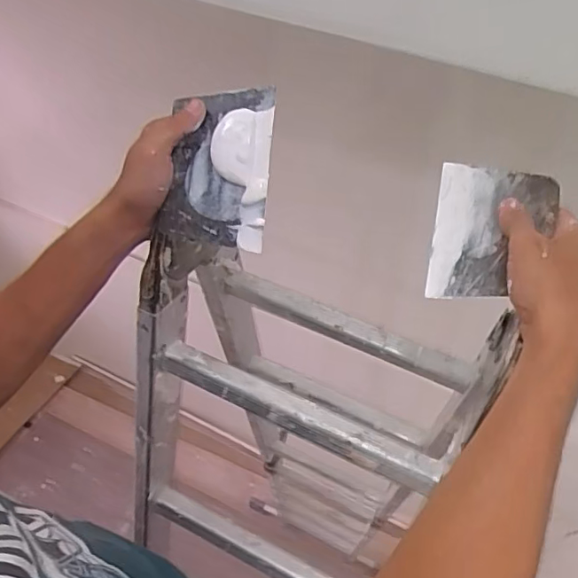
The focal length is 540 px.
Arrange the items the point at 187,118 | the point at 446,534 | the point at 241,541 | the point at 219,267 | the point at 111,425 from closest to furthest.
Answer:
the point at 446,534, the point at 187,118, the point at 219,267, the point at 241,541, the point at 111,425

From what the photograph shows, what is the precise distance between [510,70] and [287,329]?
128.3cm

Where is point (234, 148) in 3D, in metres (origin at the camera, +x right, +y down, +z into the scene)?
(-0.045, -0.117, 0.447)

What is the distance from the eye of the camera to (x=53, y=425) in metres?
2.571

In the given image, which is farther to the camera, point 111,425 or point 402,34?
point 111,425

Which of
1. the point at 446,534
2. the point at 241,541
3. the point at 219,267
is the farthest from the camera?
the point at 241,541

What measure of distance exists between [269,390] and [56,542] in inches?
9.16

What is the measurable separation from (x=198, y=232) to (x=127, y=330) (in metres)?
2.379

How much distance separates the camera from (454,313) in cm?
157.7

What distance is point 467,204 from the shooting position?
0.461 meters

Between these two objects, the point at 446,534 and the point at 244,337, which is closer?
the point at 446,534

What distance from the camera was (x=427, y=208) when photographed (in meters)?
1.411

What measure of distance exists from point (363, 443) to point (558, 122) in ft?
2.800

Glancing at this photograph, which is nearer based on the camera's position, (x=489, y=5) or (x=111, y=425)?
(x=489, y=5)

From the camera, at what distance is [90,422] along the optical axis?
8.544 ft

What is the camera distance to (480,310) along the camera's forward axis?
1533mm

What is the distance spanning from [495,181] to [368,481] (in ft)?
3.109

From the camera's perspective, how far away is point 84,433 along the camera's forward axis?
100.61 inches

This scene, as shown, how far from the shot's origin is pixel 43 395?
2648 millimetres

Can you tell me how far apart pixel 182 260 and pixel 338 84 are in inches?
30.23

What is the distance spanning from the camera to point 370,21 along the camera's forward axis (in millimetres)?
769

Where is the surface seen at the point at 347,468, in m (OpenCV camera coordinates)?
(0.138, 0.421, 1.261)

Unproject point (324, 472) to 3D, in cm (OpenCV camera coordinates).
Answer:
(8.6, 44.1, 129.5)
